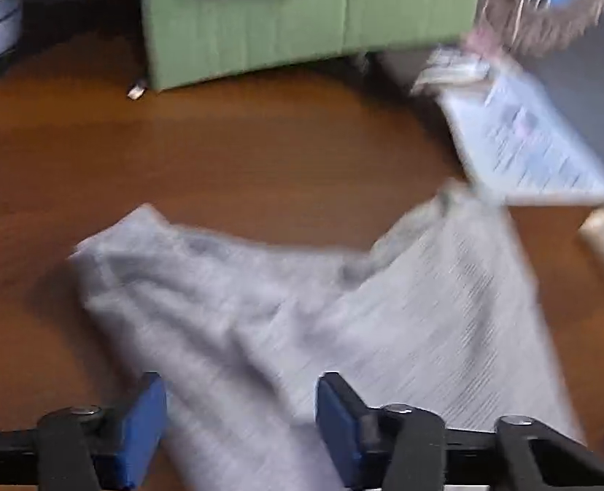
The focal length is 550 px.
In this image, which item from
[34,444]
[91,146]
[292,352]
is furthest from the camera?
[91,146]

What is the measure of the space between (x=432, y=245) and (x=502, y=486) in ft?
0.824

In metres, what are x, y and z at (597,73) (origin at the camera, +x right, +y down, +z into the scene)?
(0.324, -0.185, 0.506)

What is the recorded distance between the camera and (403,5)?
41.9 centimetres

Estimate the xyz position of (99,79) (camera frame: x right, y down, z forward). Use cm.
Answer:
(-14.6, -12.3, 36.5)

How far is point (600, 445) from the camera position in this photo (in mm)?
280

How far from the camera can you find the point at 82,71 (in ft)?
1.204

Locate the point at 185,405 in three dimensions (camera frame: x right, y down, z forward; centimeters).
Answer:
(-4.5, 6.3, 20.3)

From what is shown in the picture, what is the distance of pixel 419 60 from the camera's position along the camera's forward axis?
44.3cm

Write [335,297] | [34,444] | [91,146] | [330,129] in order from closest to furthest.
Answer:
[34,444] → [335,297] → [91,146] → [330,129]

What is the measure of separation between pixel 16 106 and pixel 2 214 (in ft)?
0.341

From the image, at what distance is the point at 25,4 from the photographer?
365 mm

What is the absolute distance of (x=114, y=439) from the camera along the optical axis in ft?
0.298

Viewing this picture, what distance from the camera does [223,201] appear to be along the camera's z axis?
318 millimetres

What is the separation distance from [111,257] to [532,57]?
0.546 metres

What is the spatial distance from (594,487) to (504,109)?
46.9cm

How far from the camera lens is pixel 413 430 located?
9.4 centimetres

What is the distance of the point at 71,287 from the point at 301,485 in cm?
14.3

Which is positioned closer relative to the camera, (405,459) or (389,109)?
(405,459)

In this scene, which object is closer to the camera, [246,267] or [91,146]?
[246,267]

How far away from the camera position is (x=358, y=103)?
446 millimetres
